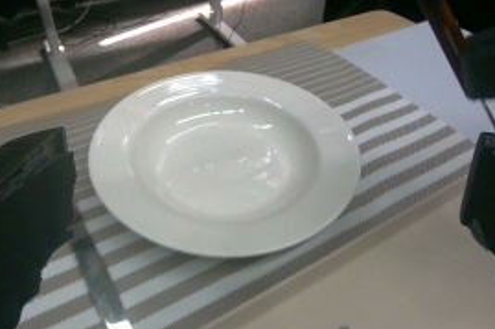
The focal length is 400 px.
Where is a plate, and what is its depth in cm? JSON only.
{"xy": [225, 153], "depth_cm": 35.4}
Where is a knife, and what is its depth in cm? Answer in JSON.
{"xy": [103, 293], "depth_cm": 25.5}
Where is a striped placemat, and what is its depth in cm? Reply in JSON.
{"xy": [179, 289], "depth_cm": 26.1}
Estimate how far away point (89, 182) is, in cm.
33.0
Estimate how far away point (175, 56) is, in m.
1.741
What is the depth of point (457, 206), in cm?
31.9
